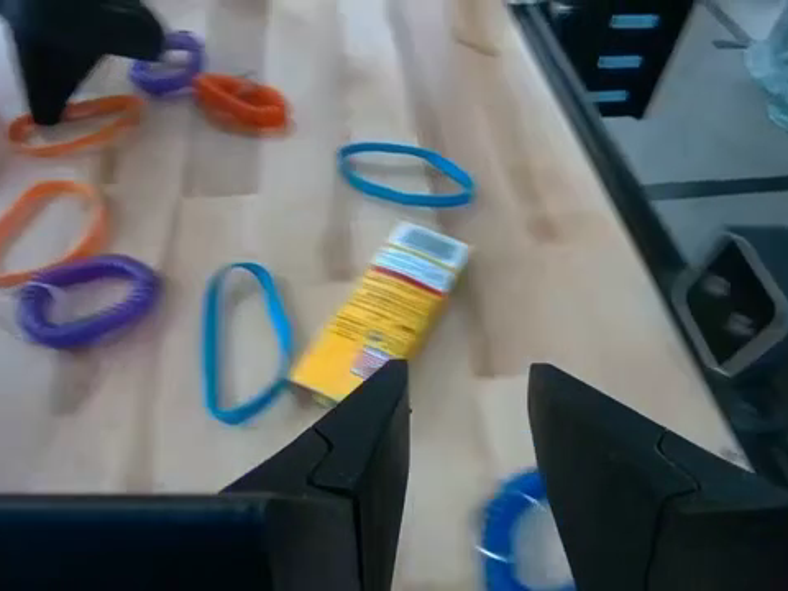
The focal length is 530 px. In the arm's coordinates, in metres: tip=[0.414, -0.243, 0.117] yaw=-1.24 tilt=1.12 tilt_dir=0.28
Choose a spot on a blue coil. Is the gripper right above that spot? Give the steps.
Blue coil: pixel (511, 524)
Spot straight below the gripper: (421, 549)
Error right in the image: about 0.029 m
Error up in the image: about 0.006 m
Image right, in the arm's axes = (cos(yaw), sin(yaw)) = (cos(-1.24), sin(-1.24)) = (0.325, -0.946)
Image up, in the arm's axes = (-sin(yaw), cos(yaw)) = (0.946, 0.325)
Move = error right * image right + error up * image up = 0.029 * (0.325, -0.946) + 0.006 * (0.946, 0.325) = (0.015, -0.025) m
New position = tip + move = (0.414, -0.243) + (0.015, -0.025) = (0.429, -0.268) m
Distance to move = sqrt(0.015^2 + (-0.025)^2) = 0.029 m
Lined up (within 0.02 m)? 0.029 >= 0.02, so no
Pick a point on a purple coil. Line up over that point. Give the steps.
Purple coil: pixel (86, 299)
Spot straight below the gripper: (421, 549)
Error right in the image: about -0.146 m
Error up in the image: about 0.098 m
Image right, in the arm's axes = (cos(yaw), sin(yaw)) = (cos(-1.24), sin(-1.24)) = (0.325, -0.946)
Image up, in the arm's axes = (-sin(yaw), cos(yaw)) = (0.946, 0.325)
Move = error right * image right + error up * image up = -0.146 * (0.325, -0.946) + 0.098 * (0.946, 0.325) = (0.045, 0.170) m
New position = tip + move = (0.414, -0.243) + (0.045, 0.170) = (0.459, -0.073) m
Distance to move = sqrt(0.045^2 + 0.170^2) = 0.176 m
Lined up to begin with (within 0.02 m)? 0.176 >= 0.02, so no
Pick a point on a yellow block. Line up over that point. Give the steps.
Yellow block: pixel (381, 312)
Spot straight below the gripper: (421, 549)
Error right in the image: about -0.019 m
Error up in the image: about 0.085 m
Image right, in the arm's axes = (cos(yaw), sin(yaw)) = (cos(-1.24), sin(-1.24)) = (0.325, -0.946)
Image up, in the arm's axes = (-sin(yaw), cos(yaw)) = (0.946, 0.325)
Move = error right * image right + error up * image up = -0.019 * (0.325, -0.946) + 0.085 * (0.946, 0.325) = (0.074, 0.046) m
New position = tip + move = (0.414, -0.243) + (0.074, 0.046) = (0.488, -0.197) m
Distance to move = sqrt(0.074^2 + 0.046^2) = 0.087 m
Lined up to begin with (within 0.02 m)? 0.087 >= 0.02, so no
